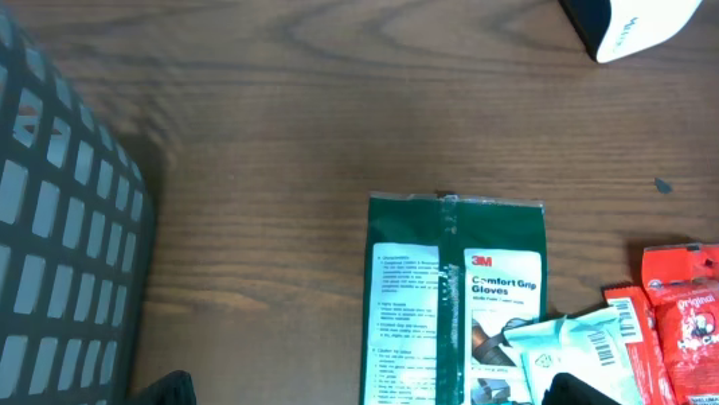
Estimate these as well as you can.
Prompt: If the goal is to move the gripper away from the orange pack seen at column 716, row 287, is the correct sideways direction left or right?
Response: left

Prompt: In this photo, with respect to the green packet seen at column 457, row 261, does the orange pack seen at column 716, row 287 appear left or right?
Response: right

